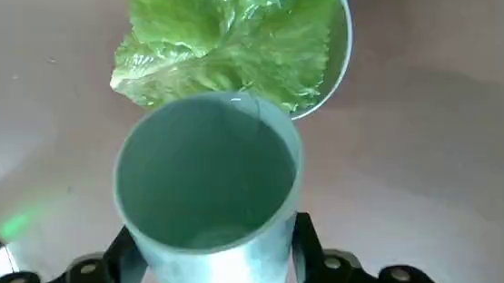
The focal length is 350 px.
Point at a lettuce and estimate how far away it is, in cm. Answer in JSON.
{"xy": [235, 10], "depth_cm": 19.3}
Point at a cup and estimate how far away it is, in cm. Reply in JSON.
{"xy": [207, 176], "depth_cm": 17.0}
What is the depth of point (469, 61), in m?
0.202
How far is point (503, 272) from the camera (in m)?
0.255
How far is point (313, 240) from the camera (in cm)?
12.1
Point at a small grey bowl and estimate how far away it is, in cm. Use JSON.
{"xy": [340, 53], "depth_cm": 18.4}
